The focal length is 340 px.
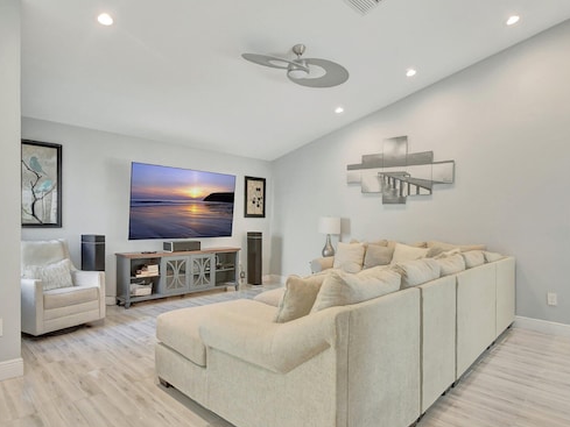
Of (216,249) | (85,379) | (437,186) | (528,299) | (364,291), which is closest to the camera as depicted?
(364,291)

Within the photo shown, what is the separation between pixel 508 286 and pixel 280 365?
10.4ft

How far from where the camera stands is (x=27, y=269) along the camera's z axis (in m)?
3.79

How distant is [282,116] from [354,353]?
4161 mm

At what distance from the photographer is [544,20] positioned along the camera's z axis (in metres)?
3.57

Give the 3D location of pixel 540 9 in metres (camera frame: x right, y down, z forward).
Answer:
(2.57, -2.05, 3.38)

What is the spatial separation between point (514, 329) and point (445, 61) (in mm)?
3258

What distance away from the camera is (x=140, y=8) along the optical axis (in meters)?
2.89

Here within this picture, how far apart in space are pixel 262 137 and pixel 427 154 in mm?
2593

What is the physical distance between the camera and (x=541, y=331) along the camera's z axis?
363cm

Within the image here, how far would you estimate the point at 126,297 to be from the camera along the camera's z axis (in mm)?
4694

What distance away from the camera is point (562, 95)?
3.60m

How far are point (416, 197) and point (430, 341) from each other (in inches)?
120

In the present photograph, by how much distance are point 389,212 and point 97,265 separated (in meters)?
3.99

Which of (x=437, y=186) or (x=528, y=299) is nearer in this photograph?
(x=528, y=299)

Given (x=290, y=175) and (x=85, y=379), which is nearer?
(x=85, y=379)

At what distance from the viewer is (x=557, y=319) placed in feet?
11.7

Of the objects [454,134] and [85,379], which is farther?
[454,134]

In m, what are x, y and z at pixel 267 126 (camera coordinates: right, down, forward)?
(-0.26, -1.33, 5.33)

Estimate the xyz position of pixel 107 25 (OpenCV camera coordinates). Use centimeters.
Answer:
(-149, -159, 304)

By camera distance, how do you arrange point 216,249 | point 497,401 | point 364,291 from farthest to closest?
point 216,249 > point 497,401 > point 364,291

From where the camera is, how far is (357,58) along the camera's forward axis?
12.7 ft

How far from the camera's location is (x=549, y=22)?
11.9ft
